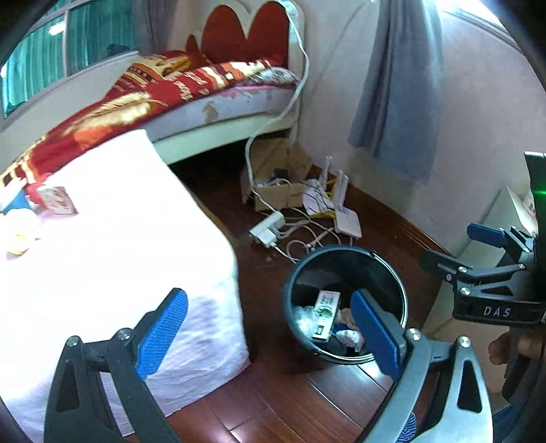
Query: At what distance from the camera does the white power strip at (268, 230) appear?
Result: About 71.6 cm
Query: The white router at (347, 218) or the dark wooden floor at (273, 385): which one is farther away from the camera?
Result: The white router
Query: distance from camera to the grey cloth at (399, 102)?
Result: About 40.9 cm
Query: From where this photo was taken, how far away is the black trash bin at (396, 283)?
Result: About 34.9 cm
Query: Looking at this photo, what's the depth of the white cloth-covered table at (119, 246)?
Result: About 15.2 cm
